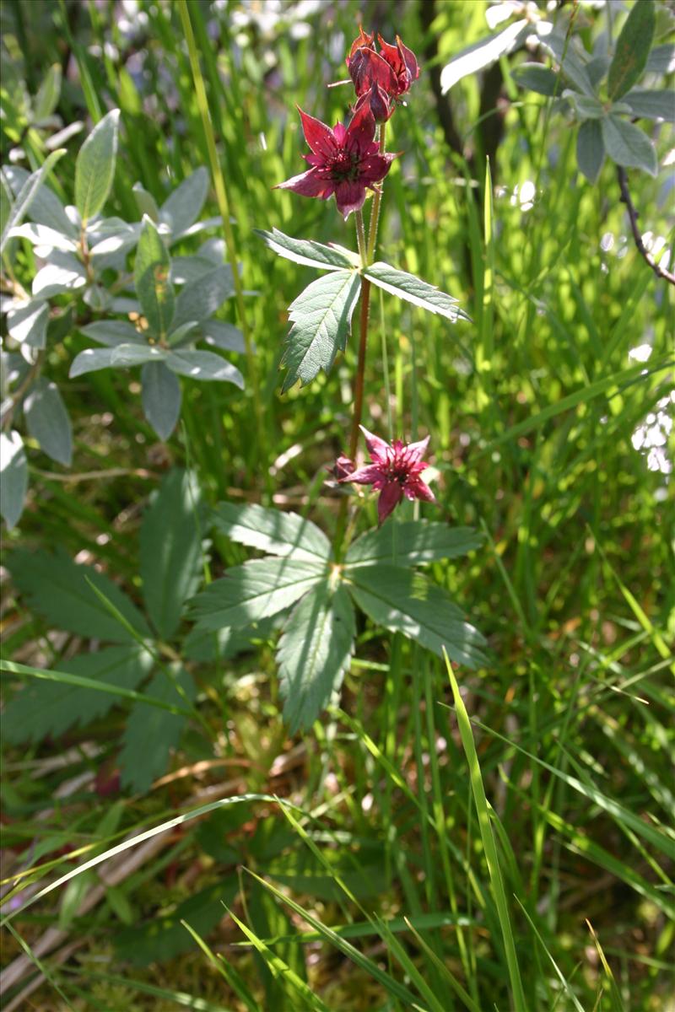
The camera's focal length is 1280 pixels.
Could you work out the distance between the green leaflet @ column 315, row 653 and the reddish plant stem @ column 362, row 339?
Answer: about 96 millimeters
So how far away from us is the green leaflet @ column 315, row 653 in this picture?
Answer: about 391 millimeters
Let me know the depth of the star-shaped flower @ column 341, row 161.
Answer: about 348 millimeters
